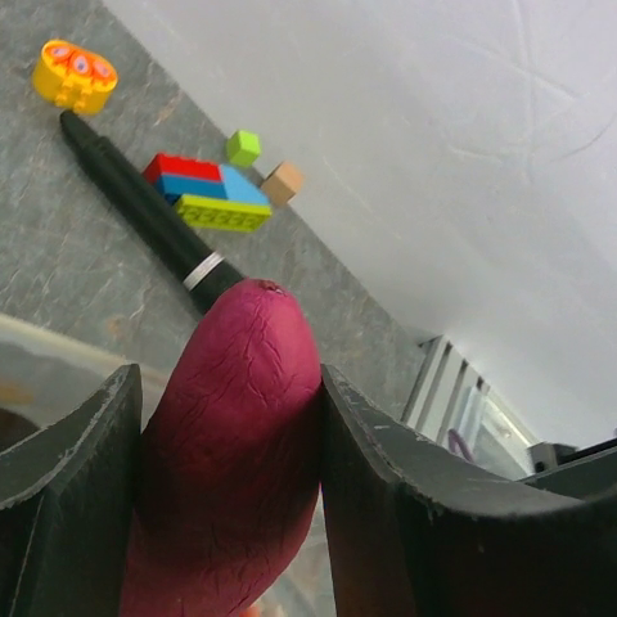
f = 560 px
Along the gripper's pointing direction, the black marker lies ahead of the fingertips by 222 millimeters.
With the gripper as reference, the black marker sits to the left.
